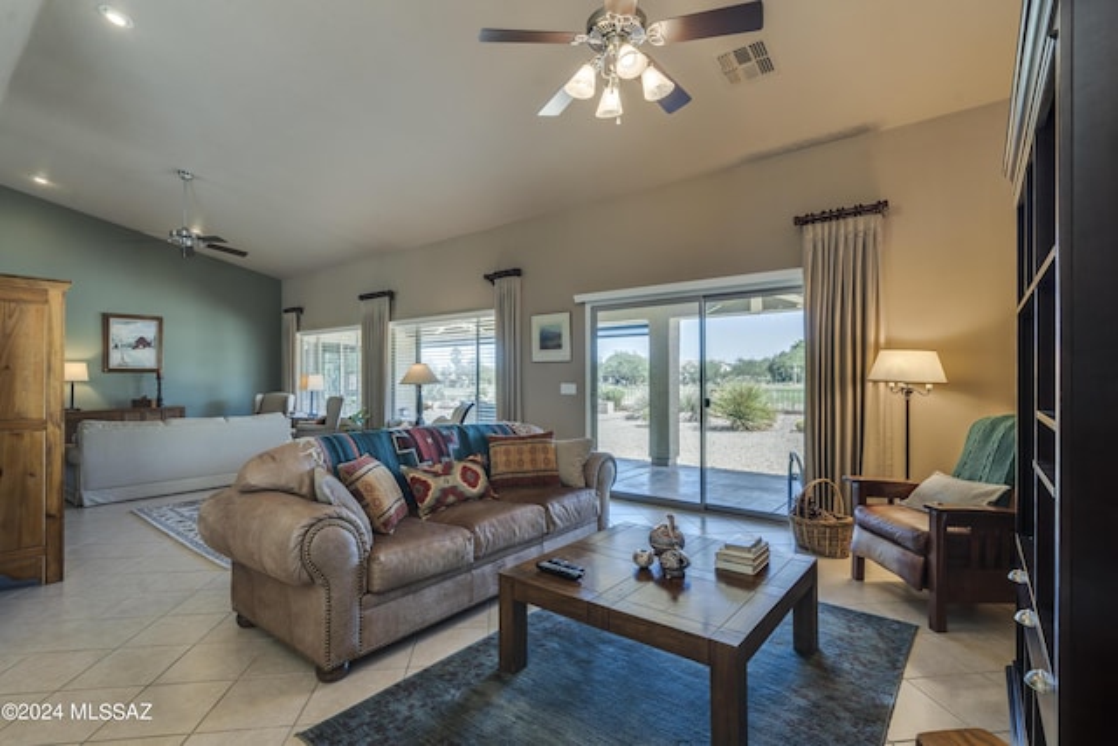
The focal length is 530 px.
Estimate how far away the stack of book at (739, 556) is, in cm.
222.1
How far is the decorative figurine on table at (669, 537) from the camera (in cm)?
236.7
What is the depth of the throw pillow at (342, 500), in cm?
243.8
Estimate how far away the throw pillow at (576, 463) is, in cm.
381.2
